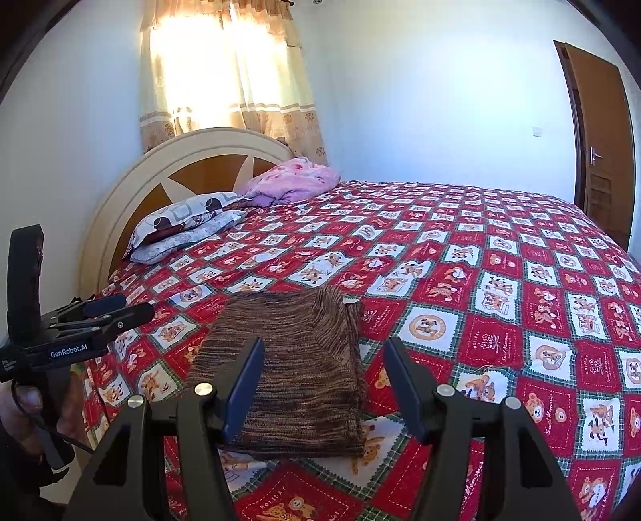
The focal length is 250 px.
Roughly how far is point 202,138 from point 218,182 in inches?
11.85

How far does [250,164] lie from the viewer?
1478 mm

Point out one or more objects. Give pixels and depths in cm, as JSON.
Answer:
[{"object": "bed", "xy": [501, 257], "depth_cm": 43.3}]

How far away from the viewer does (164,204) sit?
1.066 metres

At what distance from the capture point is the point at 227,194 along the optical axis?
1.063 metres

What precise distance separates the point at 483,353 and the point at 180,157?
1481 mm

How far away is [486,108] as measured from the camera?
4.750 feet

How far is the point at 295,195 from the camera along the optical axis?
125.2 centimetres

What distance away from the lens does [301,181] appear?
1.325 m

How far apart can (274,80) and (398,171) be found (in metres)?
1.467

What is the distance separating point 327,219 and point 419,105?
1.921 m

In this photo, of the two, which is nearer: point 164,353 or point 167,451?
point 167,451

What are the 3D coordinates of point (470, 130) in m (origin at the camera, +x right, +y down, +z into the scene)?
(1.336, -1.324, 1.648)

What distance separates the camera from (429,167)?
2.050m

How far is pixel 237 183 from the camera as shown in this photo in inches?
56.09

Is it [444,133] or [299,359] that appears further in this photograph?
[444,133]

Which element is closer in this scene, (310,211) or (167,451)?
(167,451)

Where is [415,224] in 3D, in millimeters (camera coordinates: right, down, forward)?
(284, -158, 714)
